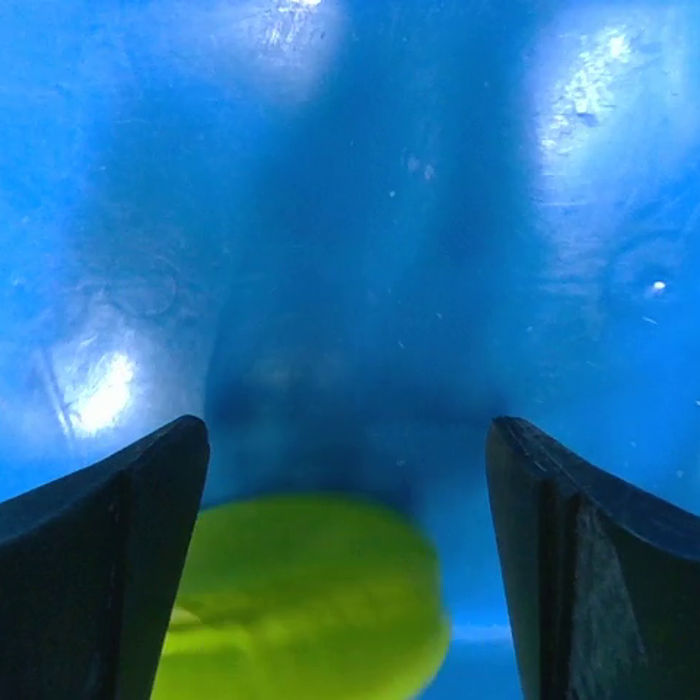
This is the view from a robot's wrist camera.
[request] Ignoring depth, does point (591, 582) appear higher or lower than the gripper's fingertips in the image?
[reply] lower
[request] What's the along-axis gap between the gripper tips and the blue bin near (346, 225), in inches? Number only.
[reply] 0.9
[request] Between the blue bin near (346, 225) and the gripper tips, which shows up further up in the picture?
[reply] the blue bin near (346, 225)
